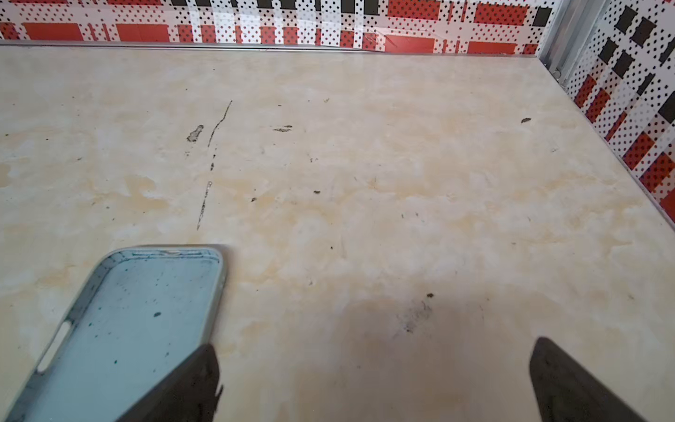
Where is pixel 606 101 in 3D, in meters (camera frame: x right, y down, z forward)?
(0.314, -0.119, 0.328)

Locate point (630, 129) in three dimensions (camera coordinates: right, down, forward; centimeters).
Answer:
(31.4, -8.1, 30.0)

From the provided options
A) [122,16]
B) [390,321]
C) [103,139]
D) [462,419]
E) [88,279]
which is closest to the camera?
[462,419]

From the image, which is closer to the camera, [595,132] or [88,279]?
[88,279]

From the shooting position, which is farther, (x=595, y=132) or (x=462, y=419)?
(x=595, y=132)

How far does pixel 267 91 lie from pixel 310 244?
7.25 inches

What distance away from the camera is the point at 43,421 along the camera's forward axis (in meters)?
0.17

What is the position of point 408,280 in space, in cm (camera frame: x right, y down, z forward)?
(4.6, 4.0, 19.8)

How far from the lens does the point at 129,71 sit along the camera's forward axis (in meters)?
0.36

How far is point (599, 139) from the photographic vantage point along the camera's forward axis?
10.55 inches

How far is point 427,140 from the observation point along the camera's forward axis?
0.28 metres

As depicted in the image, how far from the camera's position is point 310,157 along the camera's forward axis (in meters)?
0.27

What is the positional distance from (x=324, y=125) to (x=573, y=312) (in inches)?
9.07

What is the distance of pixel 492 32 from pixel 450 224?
1.021 ft

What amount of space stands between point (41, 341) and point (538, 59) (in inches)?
19.66

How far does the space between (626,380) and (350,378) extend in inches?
5.70

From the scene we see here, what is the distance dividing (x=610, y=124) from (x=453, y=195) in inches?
10.00

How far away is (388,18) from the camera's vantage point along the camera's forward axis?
0.39 metres

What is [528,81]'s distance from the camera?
1.076 ft

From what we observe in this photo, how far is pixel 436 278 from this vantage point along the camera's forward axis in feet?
0.65

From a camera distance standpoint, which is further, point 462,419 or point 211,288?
point 211,288

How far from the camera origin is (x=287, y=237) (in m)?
0.22

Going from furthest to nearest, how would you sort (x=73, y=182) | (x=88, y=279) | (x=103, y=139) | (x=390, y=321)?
(x=103, y=139)
(x=73, y=182)
(x=88, y=279)
(x=390, y=321)
